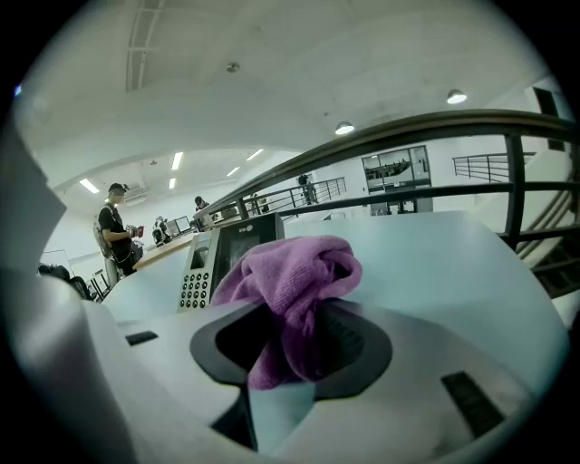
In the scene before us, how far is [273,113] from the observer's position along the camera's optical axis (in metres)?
2.666

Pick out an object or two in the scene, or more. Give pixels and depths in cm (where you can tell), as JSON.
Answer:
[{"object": "dark railing", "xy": [407, 127]}, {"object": "person", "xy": [116, 231]}, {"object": "cloth", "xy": [287, 294], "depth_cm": 8.3}]

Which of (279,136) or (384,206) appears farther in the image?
(384,206)

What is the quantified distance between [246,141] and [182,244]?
8.352ft

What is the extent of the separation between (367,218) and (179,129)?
287.2 centimetres

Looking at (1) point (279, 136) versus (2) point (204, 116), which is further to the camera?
(1) point (279, 136)

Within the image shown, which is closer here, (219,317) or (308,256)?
(219,317)

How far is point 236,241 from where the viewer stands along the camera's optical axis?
0.169 metres

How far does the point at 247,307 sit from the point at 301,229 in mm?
408

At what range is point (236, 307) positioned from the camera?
2.98 inches

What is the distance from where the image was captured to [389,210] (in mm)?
5828

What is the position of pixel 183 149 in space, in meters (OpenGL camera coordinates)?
(-1.829, 1.333, -1.768)

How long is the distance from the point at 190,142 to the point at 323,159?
257.8 cm

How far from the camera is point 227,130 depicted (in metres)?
2.188

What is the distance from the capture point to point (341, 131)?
3.041m

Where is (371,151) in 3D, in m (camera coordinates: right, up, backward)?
(0.277, 0.264, -0.394)

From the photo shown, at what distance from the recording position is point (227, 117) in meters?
2.056

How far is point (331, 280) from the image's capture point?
0.301ft
